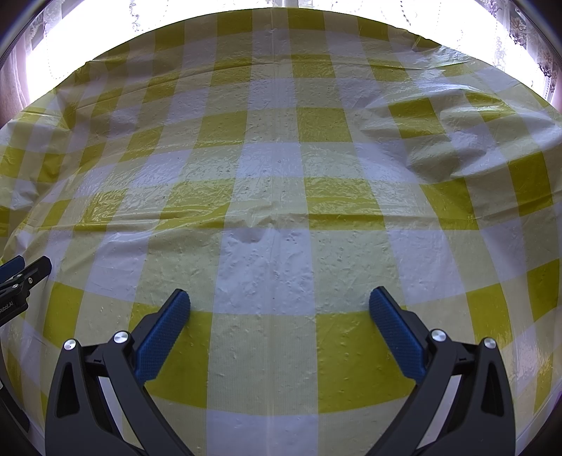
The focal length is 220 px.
**Question:** Please tell me the depth of the surface at <454, 330> as seen from the camera. Use m.
**Answer:** About 0.096 m.

**Question:** Now find how far the surface at <207, 358> is from the surface at <454, 330>. Use m.
**Answer:** About 0.151 m.

**Question:** How far into the scene is the surface at <373, 196>, counting from the camera (m)?
**Answer:** About 0.161 m.

**Question:** Which of the two, the surface at <145, 96> or the surface at <207, 358>, is further from the camera?
**Answer:** The surface at <145, 96>.

**Question:** is the surface at <357, 187> more distant from the lens than the surface at <111, 314>
Yes or no?
**Answer:** Yes.

**Question:** Between the surface at <145, 96> and the surface at <111, 314>, how far is it (m)?
**Answer:** About 0.310 m.

**Question:** What's the distance to the surface at <213, 153> from the camera position (m)?
**Answer:** About 0.200 m.

**Question:** For the log: distance between the surface at <373, 196> and the surface at <213, 153> (m)?
**Answer:** About 0.156 m.

